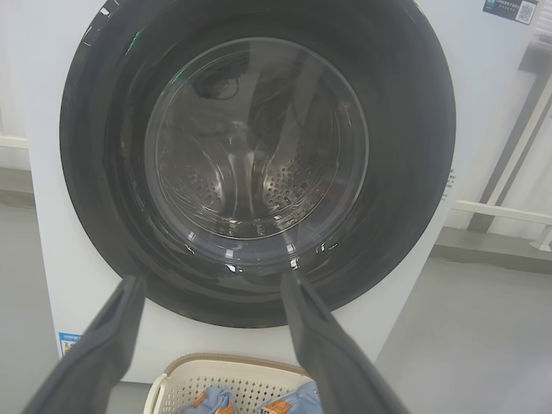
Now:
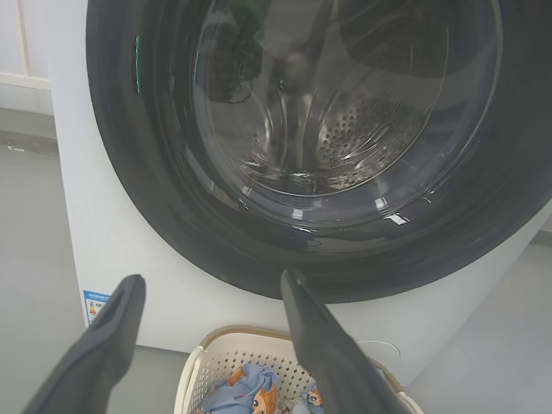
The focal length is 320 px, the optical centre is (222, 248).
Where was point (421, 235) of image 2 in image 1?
[336, 262]
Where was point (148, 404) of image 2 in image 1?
out of view
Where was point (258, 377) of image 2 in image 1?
[217, 398]
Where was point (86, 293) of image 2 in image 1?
[61, 335]
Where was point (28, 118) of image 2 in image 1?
[0, 173]
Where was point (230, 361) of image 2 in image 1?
[194, 386]
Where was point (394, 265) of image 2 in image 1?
[318, 288]
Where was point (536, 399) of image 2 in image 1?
[476, 401]
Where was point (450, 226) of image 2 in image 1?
[356, 253]
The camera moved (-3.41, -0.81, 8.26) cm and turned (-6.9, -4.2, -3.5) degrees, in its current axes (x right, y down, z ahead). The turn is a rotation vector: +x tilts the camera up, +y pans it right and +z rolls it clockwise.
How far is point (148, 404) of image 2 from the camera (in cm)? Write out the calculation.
Same point in image 1: out of view, so can't triangulate
Depth by eye ≈ 51.6 cm
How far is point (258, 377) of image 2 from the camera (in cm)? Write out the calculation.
Same point in image 1: (217, 398)
Lens distortion: small
Without the rotation = (217, 398) rotated by (6.9, 4.2, 3.5) degrees = (233, 354)
Shift in x = 233 − 258 = -25 px
Pixels from centre = 233 − 222 = 11 px
Depth = (focal length × move right − pixels from centre × move ahead) ÷ shift = (320 × (-3.41) − 11 × 8.26) ÷ (-25) = (-1091.2 − 90.86) ÷ (-25) = -1182.06 ÷ (-25) = 47.3 cm
